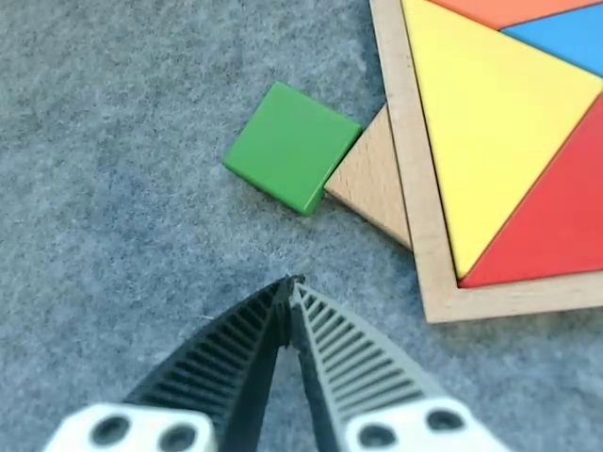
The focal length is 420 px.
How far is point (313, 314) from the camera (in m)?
0.111
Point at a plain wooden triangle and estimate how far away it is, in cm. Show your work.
Pixel: (377, 180)
Opposite edges: (325, 189), (399, 177)
Apparent size = √((399 - 325)² + (189 - 177)²) = 75 px
True size ≈ 2.3 cm
Depth = focal length × true size / apparent size = 420 × 2.3 / 75 = 12.9 cm
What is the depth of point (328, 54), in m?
0.155
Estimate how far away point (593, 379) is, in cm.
11.6
